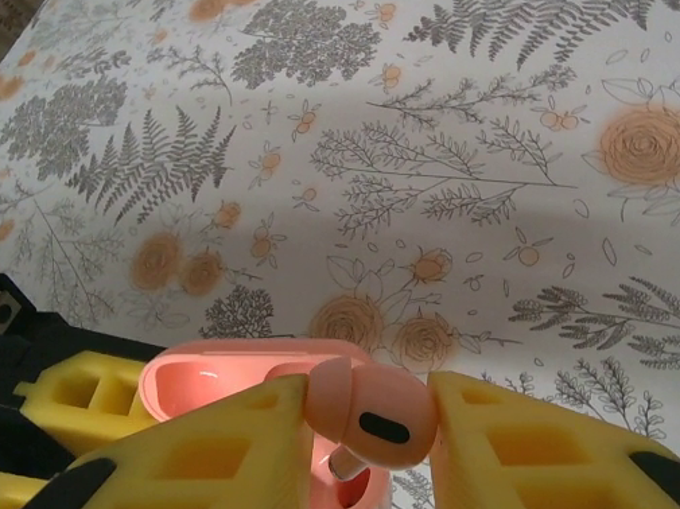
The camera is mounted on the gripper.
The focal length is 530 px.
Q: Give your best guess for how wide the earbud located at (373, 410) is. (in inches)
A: ~0.8 inches.
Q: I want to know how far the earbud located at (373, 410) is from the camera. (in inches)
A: ~3.2 inches.
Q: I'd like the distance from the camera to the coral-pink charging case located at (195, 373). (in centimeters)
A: ~12.9 centimeters.
